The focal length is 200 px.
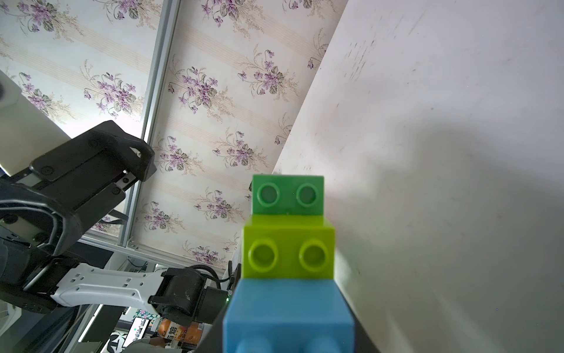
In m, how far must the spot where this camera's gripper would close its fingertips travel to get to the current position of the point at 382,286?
0.057

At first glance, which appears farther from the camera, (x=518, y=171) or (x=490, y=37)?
(x=490, y=37)

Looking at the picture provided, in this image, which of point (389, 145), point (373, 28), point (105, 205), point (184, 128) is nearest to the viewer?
point (389, 145)

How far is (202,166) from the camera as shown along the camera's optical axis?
0.666 metres

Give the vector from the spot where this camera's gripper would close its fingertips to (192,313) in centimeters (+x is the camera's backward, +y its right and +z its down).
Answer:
(-29.9, -18.3, 20.6)

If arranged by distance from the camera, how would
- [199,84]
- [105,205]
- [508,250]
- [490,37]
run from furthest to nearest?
1. [199,84]
2. [105,205]
3. [490,37]
4. [508,250]

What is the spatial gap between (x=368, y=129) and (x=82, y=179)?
0.270 meters

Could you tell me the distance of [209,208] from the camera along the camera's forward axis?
2.368ft

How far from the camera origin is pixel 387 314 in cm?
10.2

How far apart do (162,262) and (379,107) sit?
2.884 feet

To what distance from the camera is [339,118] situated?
0.840 ft

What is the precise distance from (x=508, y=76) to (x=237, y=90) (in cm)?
58.9

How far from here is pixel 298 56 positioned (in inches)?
22.31

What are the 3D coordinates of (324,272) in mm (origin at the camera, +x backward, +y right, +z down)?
(-73, 15, 33)

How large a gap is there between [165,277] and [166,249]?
1.434 ft

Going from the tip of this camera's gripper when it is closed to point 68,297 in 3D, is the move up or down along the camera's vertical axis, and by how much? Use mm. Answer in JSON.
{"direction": "down", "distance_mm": 161}

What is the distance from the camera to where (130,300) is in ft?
1.236

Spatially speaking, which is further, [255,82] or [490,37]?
[255,82]

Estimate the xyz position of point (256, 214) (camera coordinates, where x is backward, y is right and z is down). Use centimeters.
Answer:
(-8.8, -1.2, 1.6)

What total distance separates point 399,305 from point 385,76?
0.576 feet

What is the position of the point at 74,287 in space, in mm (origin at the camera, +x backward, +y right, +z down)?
(-369, -392, 195)

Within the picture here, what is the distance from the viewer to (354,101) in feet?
0.762

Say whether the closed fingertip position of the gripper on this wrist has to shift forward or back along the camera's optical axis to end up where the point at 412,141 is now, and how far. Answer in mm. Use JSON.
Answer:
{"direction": "forward", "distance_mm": 33}

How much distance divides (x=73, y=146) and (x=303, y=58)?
544 mm

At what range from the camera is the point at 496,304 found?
6.6 cm

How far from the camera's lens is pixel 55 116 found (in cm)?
58.3

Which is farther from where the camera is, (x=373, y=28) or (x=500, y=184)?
(x=373, y=28)
